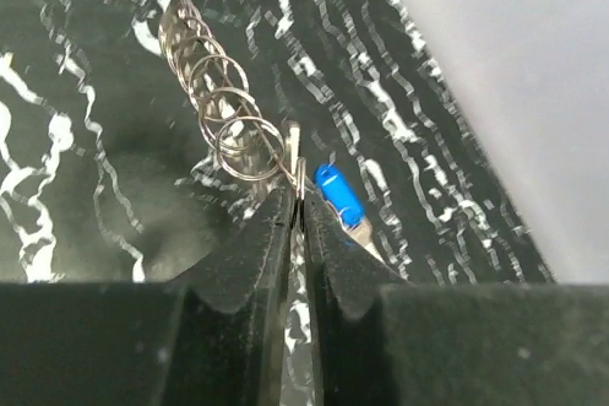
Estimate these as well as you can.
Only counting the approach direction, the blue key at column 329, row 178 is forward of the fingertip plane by 12.4 cm.
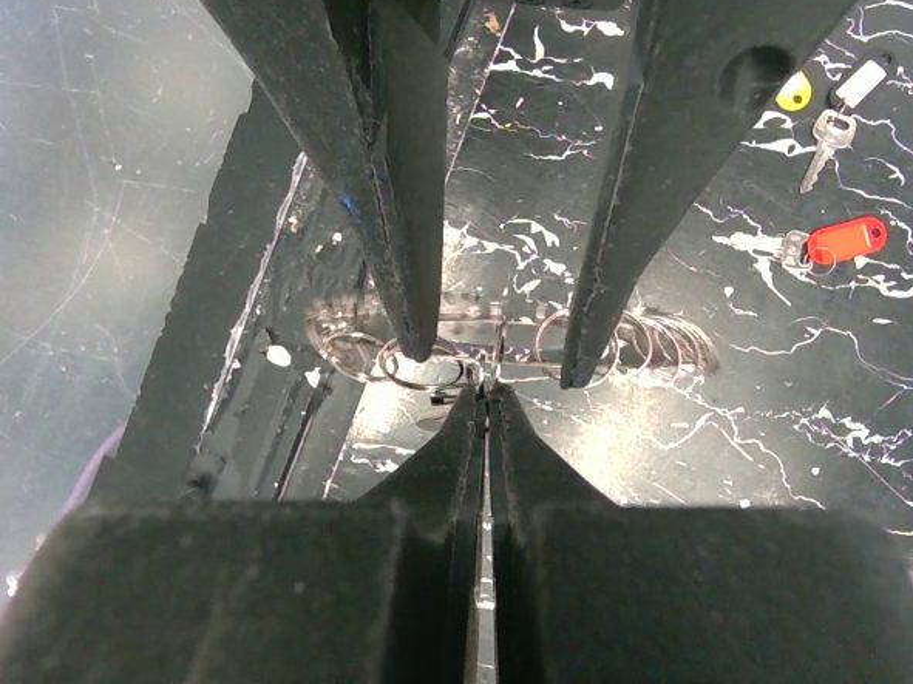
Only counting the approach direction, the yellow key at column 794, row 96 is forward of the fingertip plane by 27.0 cm.
